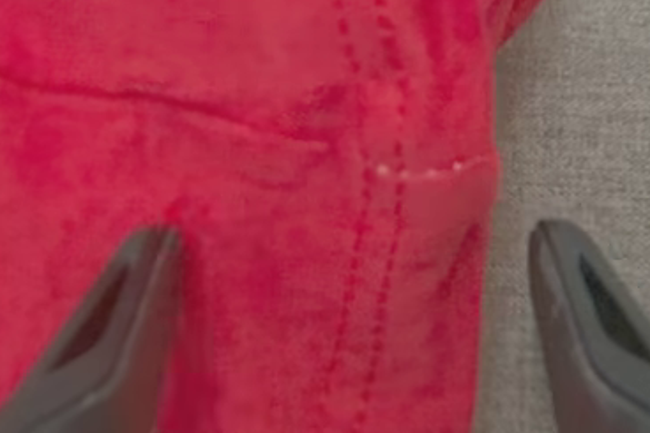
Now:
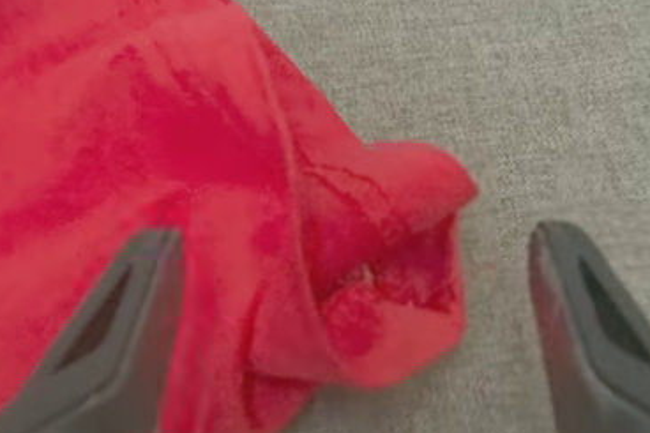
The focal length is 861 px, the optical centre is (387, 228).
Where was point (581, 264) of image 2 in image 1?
on the gripper
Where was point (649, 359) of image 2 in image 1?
on the gripper
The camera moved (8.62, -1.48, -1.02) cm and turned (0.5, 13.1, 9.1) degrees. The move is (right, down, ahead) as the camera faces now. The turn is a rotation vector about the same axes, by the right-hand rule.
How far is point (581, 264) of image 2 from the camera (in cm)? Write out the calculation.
Same point in image 1: it moves with the camera, so can't triangulate
Depth ≈ 10.2 cm
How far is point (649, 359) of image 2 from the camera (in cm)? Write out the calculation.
Same point in image 1: it moves with the camera, so can't triangulate
Depth ≈ 9.1 cm
